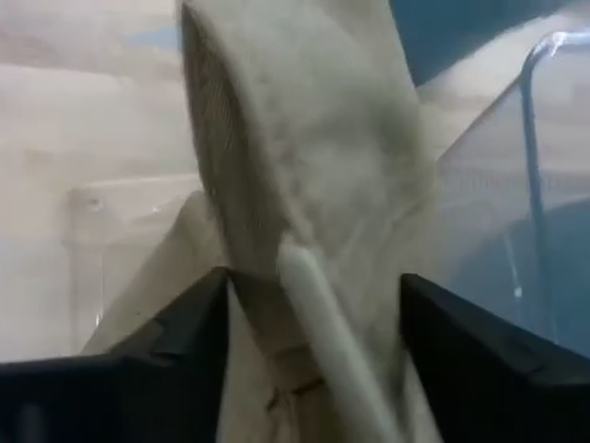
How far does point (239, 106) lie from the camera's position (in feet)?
0.321

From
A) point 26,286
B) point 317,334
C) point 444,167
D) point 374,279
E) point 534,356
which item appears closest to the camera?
point 534,356

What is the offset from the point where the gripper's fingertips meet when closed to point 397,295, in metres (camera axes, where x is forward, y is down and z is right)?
(0.005, 0.001, 0.018)

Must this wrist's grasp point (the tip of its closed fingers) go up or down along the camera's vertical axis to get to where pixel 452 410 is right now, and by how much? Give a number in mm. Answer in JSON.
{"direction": "down", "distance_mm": 19}

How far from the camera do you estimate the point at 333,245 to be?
0.103 meters

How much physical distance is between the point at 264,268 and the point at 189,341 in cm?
4.3

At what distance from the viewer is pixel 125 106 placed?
0.206 m

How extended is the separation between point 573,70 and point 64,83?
296 mm

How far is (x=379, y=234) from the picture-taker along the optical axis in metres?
0.118

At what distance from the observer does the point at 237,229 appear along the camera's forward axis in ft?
0.360

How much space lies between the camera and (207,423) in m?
0.078

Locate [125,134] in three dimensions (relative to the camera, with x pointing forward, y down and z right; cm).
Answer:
(20.4, -4.4, -8.6)

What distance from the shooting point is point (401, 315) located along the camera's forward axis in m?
0.108

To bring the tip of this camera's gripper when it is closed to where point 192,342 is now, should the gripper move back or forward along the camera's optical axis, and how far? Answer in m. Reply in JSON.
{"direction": "back", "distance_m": 0.044}

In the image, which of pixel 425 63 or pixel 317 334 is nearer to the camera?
pixel 317 334

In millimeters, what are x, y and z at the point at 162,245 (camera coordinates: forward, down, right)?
(196, 12, -65)

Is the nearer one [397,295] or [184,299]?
[184,299]

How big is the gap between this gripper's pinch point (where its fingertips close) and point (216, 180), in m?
0.046

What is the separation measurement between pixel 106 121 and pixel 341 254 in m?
0.159

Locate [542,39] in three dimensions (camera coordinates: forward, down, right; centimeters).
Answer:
(24.5, -11.3, 15.5)

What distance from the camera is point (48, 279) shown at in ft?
0.616

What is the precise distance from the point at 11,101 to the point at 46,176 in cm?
4.3

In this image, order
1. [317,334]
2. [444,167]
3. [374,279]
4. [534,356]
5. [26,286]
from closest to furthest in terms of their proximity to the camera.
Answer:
1. [534,356]
2. [317,334]
3. [374,279]
4. [26,286]
5. [444,167]

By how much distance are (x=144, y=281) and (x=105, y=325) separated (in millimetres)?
27

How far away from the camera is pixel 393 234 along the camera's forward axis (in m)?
0.123

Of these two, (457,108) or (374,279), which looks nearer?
(374,279)

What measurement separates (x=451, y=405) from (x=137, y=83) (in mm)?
204
